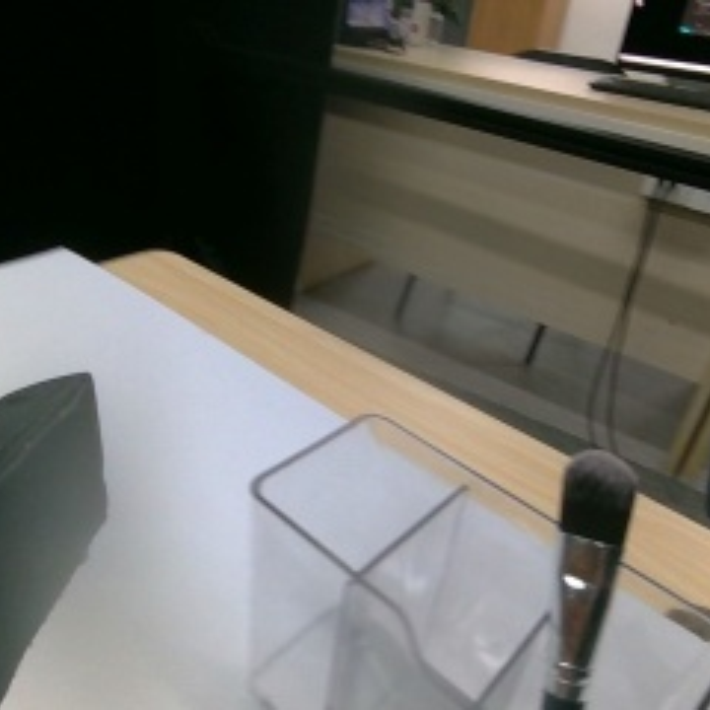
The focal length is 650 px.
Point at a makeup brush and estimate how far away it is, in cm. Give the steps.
Position in the image: (599, 480)
Edges: (556, 577), (612, 583)
Apparent size = sqrt((612 - 556)^2 + (583 - 577)^2) = 56 px
Actual size ≈ 1.5 cm
Distance from the camera = focal length * actual size / apparent size = 650 * 1.5 / 56 = 17.4 cm
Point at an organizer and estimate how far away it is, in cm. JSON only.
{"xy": [403, 554], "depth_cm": 19.2}
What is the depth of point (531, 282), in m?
1.464
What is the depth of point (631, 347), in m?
1.387
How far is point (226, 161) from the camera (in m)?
1.392
